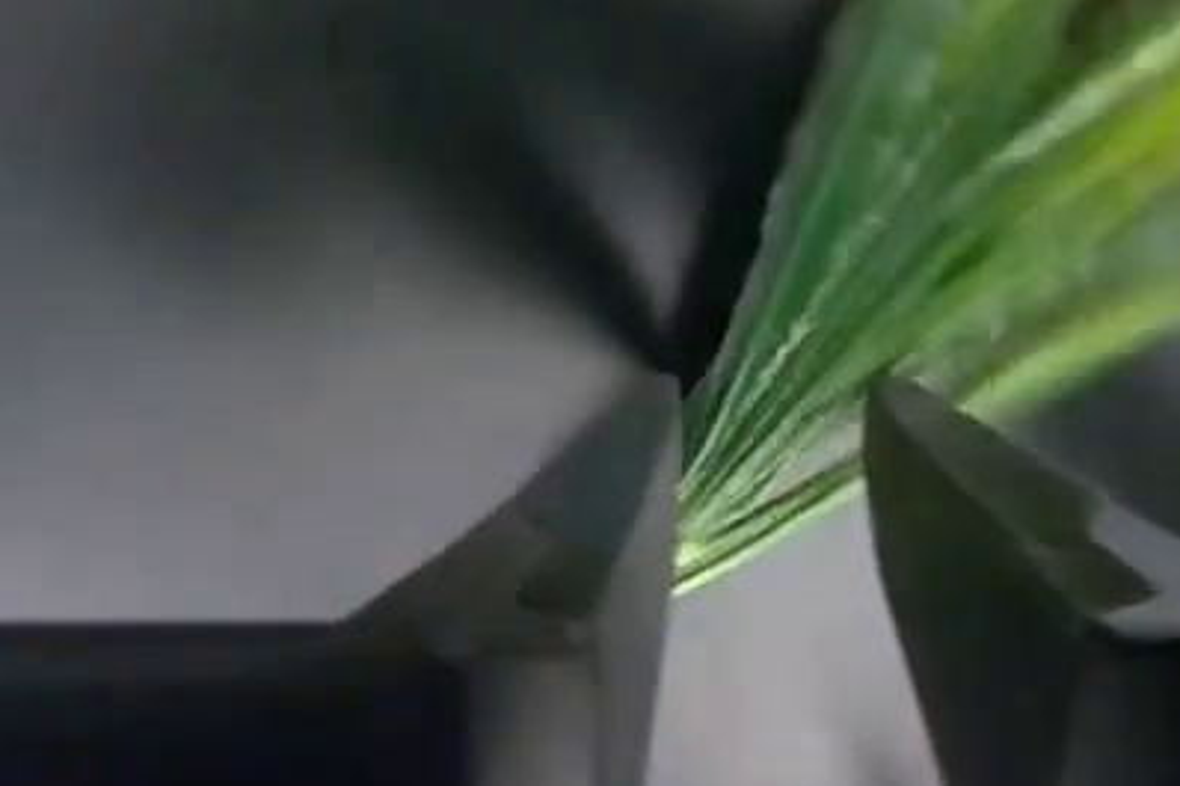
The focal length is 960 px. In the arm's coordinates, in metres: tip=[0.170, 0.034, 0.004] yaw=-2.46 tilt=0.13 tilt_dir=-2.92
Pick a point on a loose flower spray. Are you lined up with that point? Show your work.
Loose flower spray: pixel (1033, 182)
Where the gripper would land: (778, 386)
Error right in the image ≈ 0.030 m
Error up in the image ≈ 0.024 m
Image right, in the arm's axes = (cos(yaw), sin(yaw)) = (cos(-2.46), sin(-2.46)) = (-0.777, -0.630)
Image up, in the arm's axes = (-sin(yaw), cos(yaw)) = (0.630, -0.777)
Move = error right × image right + error up × image up = 0.030 × (-0.777, -0.630) + 0.024 × (0.630, -0.777) = (-0.008, -0.038) m
Target = tip + move = (0.170, 0.034) + (-0.008, -0.038) = (0.162, -0.004) m
Distance to move = √((-0.008)² + (-0.038)²) = 0.039 m
Lined up (within 0.02 m)? 0.039 ≥ 0.02, so no
